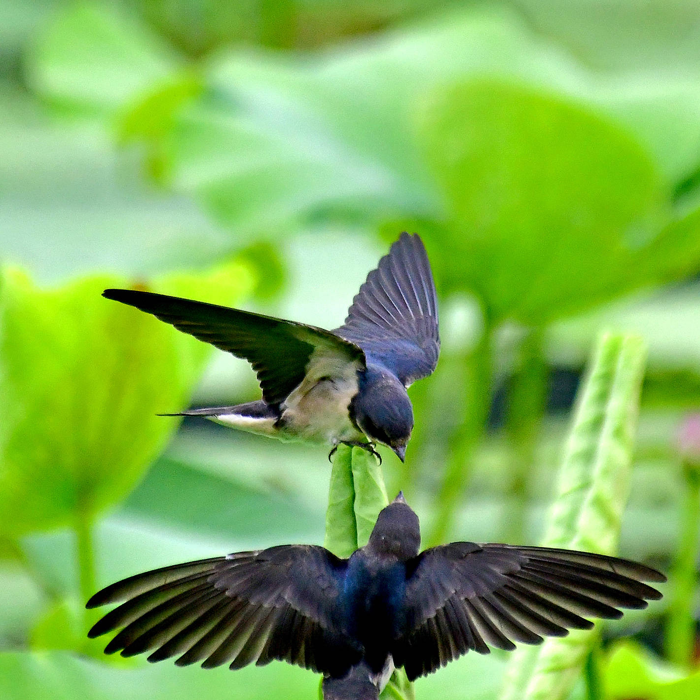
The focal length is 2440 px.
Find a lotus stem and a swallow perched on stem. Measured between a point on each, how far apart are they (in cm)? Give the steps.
Lotus stem: pixel (681, 644), depth: about 199.1 cm
Swallow perched on stem: pixel (365, 615), depth: about 110.2 cm
Gap across the image: about 22.3 cm
Depth gap = 199.1 - 110.2 = 88.9 cm
Distance = sqrt(gap across the image^2 + depth gap^2) = sqrt(22.3^2 + 88.9^2) = 91.7 cm
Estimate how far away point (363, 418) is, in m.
1.09
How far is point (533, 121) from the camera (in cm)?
225.4
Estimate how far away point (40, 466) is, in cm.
173.6
